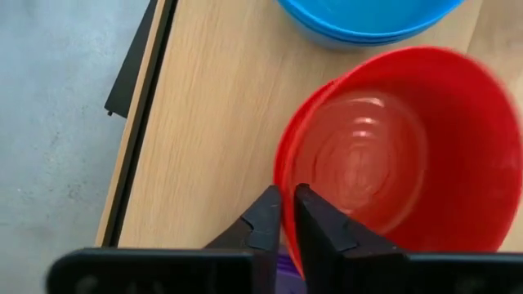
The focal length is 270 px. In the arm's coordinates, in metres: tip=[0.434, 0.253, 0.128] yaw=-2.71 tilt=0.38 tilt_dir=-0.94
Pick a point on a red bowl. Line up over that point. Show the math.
Red bowl: pixel (400, 143)
Where the gripper would land: (287, 178)
Offset right in the picture ≈ 0.064 m
Offset up in the picture ≈ 0.024 m
Picture right, in the arm's axes = (cos(yaw), sin(yaw)) = (cos(-2.71), sin(-2.71)) = (-0.908, -0.418)
Picture up, in the arm's axes = (-sin(yaw), cos(yaw)) = (0.418, -0.908)
Move = offset right · picture right + offset up · picture up = 0.064 · (-0.908, -0.418) + 0.024 · (0.418, -0.908) = (-0.048, -0.049) m
Target = tip + move = (0.434, 0.253) + (-0.048, -0.049) = (0.386, 0.204) m
Distance to move = √((-0.048)² + (-0.049)²) = 0.069 m
Lined up to begin with (within 0.02 m)? 0.069 ≥ 0.02, so no
